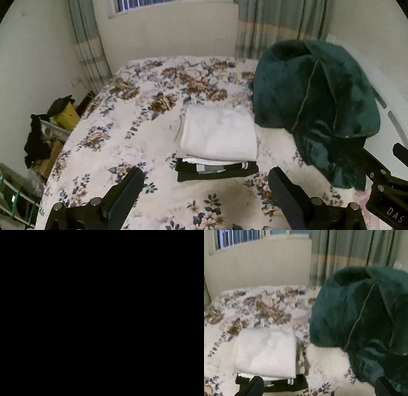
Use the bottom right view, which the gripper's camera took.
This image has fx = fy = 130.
Measured from the camera, the surface at (369, 385) is 0.48 m away.
The camera's distance to the surface at (258, 254) comes out to 1.45 m.
Comparing the surface at (375, 238) and the surface at (384, 327), the more distant object is the surface at (375, 238).
